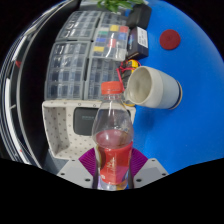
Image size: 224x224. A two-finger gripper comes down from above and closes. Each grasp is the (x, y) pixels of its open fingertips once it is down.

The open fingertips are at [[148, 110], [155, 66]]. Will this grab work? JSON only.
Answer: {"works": true}

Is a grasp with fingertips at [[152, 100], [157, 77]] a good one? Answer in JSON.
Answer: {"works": false, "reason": "too_narrow"}

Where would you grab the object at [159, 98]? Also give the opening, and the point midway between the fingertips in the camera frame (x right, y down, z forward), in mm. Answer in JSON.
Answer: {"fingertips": [[144, 108], [152, 66]], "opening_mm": 90, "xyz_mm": [72, -47, 156]}

